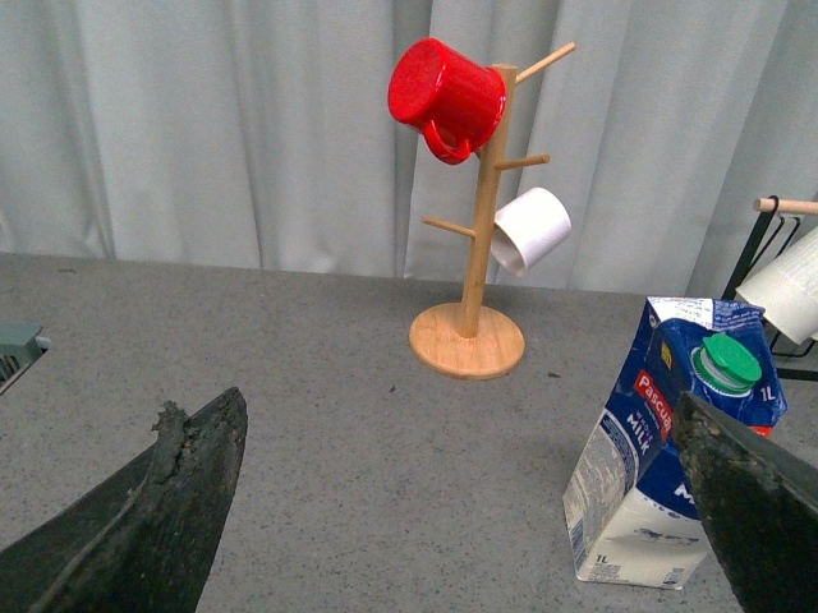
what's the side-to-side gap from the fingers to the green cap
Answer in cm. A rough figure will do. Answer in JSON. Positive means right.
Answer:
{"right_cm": 15}
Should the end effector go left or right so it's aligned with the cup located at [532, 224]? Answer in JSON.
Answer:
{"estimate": "right"}
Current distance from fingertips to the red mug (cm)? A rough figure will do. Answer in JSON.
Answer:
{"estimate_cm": 33}
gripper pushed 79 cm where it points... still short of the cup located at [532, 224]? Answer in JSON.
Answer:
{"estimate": false}
